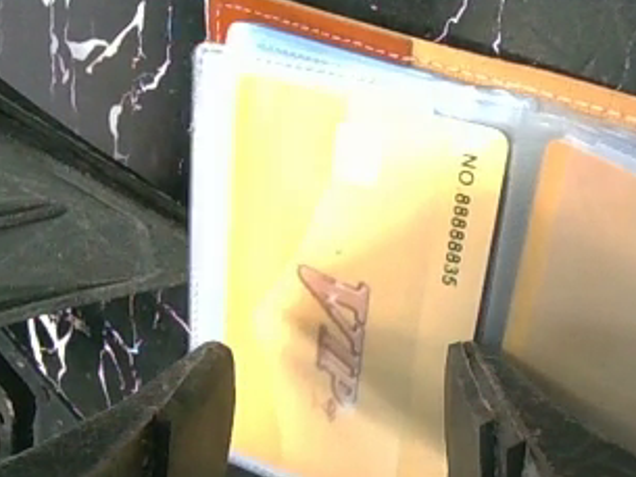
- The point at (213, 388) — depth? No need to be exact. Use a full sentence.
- Relative to the camera, the point at (213, 388) sits at a depth of 13 centimetres.
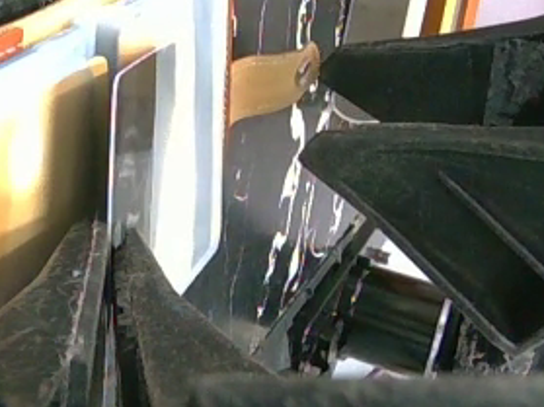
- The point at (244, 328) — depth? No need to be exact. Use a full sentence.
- Relative to the camera, the point at (244, 328) sits at a depth of 34 centimetres.
